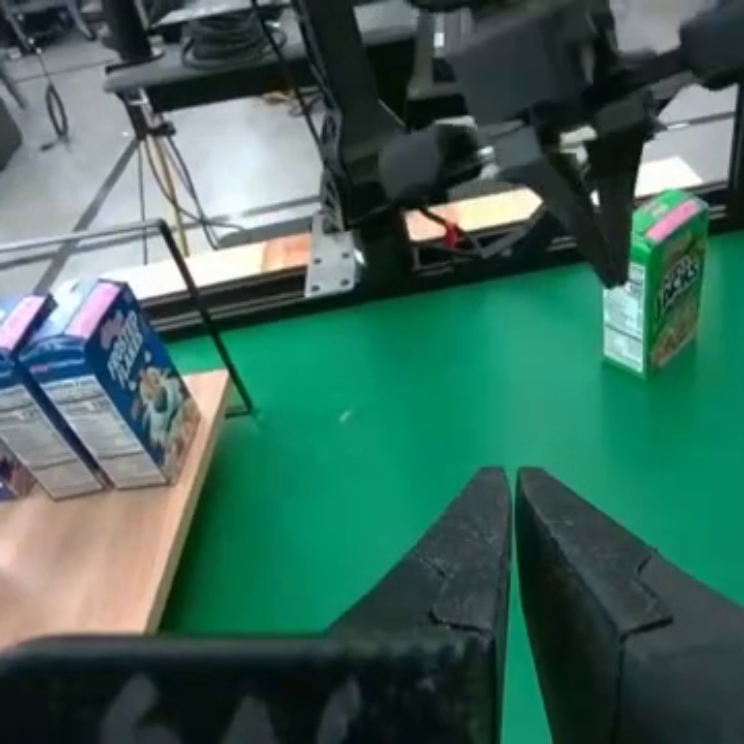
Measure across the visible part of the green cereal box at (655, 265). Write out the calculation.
Actual span ≈ 13.8 cm
Edges: (643, 377), (663, 192)
Span in the image = √((663 − 643)² + (377 − 192)²) = 186 px
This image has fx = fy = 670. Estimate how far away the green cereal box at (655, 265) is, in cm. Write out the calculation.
Distance = focal length × actual span ÷ span in the image = 670 × 13.8 ÷ 186 = 49.7 cm
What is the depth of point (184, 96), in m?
0.967
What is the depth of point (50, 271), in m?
2.678
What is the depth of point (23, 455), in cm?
42.8
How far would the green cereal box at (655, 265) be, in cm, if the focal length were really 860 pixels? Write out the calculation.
Distance = focal length × actual span ÷ span in the image = 860 × 13.8 ÷ 186 = 63.8 cm
